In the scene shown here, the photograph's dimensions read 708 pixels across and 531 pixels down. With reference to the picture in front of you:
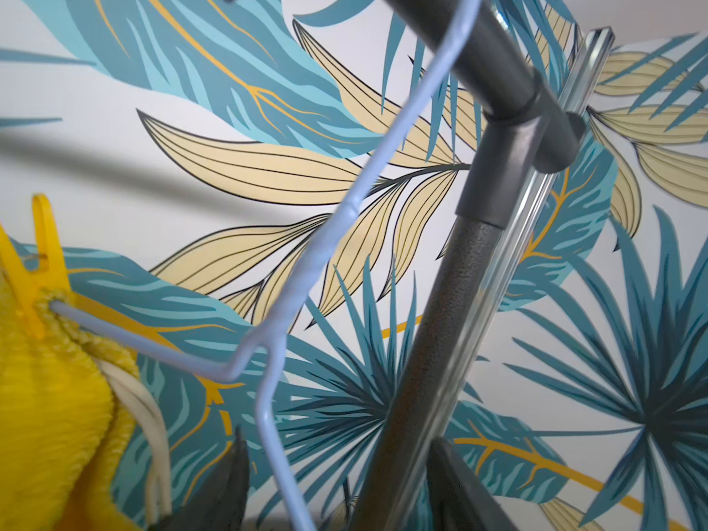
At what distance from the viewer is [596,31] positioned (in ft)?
1.763

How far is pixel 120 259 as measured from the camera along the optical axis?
275 millimetres

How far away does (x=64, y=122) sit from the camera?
0.229 m

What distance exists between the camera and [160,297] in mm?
304

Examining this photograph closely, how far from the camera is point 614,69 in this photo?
53.6 cm

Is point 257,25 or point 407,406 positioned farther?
point 257,25

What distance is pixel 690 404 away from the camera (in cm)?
40.9

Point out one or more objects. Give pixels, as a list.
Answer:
- yellow clothespin (24,276)

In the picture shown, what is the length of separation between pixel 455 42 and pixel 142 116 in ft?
0.888

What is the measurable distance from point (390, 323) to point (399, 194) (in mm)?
188

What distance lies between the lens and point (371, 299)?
0.471 meters

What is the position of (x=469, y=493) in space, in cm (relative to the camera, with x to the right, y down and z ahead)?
(2.5, 4.7, 7.3)

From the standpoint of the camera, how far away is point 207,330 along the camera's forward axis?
1.121 feet

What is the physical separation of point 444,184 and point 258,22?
0.309 m

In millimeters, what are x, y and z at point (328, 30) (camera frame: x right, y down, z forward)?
(-26, -219, 322)

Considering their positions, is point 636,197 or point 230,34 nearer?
point 230,34

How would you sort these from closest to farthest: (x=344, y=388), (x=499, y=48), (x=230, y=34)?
(x=499, y=48)
(x=230, y=34)
(x=344, y=388)

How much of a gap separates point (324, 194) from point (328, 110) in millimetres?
84
